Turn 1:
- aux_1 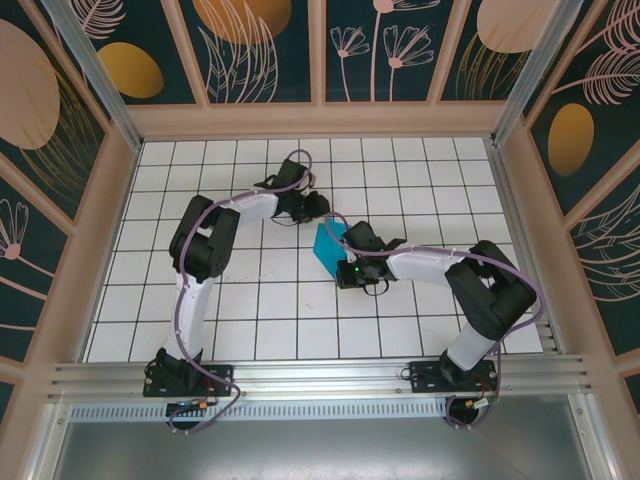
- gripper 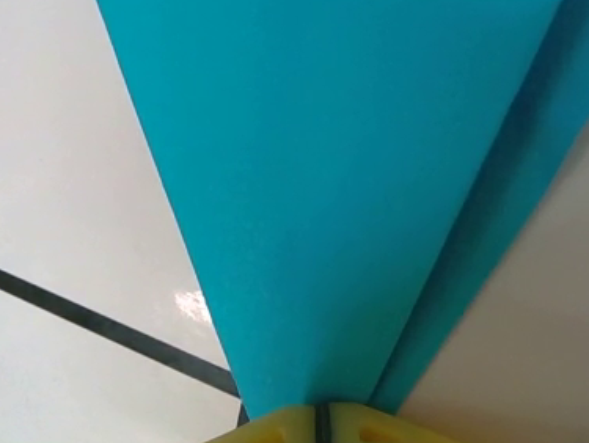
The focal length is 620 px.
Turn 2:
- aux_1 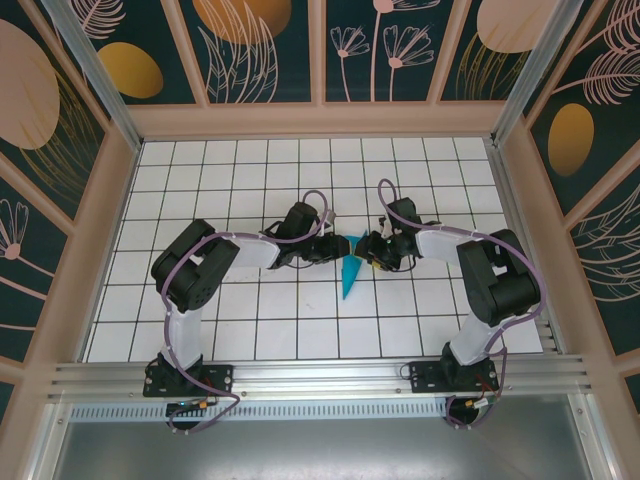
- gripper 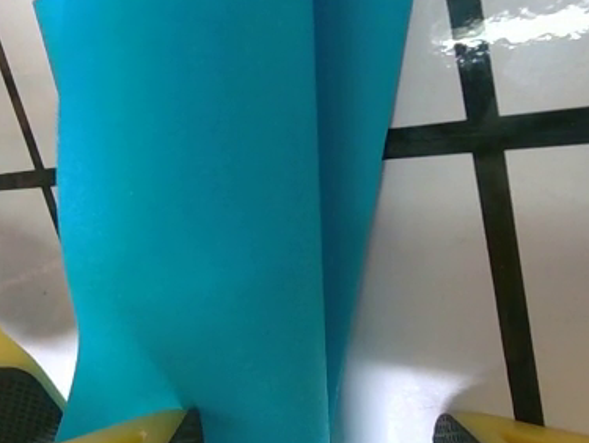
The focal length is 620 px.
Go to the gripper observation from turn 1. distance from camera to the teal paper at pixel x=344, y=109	7.8 cm
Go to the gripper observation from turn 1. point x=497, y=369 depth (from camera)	8.2 cm
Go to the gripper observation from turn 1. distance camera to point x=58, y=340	11.4 cm
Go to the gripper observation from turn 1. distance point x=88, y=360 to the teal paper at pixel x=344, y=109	6.7 cm
